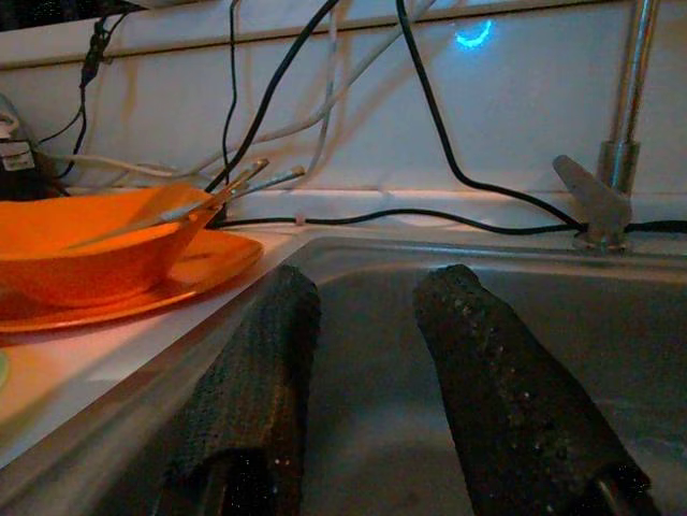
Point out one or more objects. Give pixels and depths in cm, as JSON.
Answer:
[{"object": "orange plate", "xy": [220, 263], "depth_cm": 33.7}, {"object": "tap stem", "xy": [633, 86], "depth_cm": 31.2}]

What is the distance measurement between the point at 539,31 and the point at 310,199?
0.859ft

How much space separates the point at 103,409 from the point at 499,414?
194 millimetres

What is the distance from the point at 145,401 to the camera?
20.3 centimetres

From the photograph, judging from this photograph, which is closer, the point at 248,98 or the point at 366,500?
the point at 366,500

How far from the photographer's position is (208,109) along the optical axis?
47.6 centimetres

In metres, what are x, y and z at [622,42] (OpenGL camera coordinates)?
(0.219, 0.166, -0.335)

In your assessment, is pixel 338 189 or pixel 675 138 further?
pixel 338 189

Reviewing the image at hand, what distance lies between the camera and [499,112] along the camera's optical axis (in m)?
0.382

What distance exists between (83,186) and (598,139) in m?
0.606

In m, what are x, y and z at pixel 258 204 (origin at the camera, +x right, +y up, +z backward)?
(-0.096, 0.058, -0.496)

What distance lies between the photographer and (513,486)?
61mm

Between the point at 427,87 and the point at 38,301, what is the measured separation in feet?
1.032

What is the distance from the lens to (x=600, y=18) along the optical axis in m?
0.336

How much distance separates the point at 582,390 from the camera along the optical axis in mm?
66

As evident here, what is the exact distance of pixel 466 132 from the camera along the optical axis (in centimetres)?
39.7

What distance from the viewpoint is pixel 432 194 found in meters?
0.429

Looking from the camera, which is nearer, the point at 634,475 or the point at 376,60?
the point at 634,475
